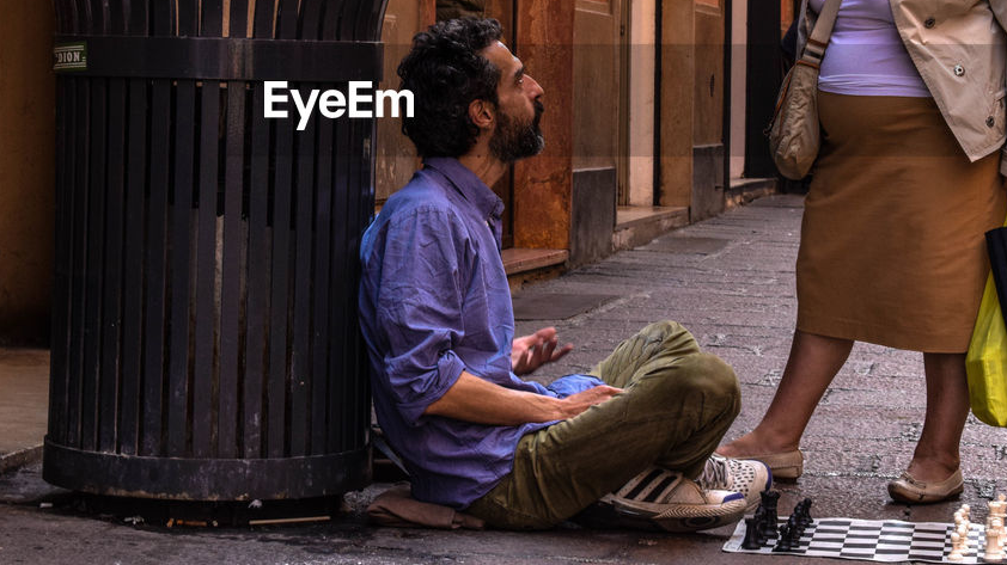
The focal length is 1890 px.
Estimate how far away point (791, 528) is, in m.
3.855
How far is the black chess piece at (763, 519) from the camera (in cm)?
386.7
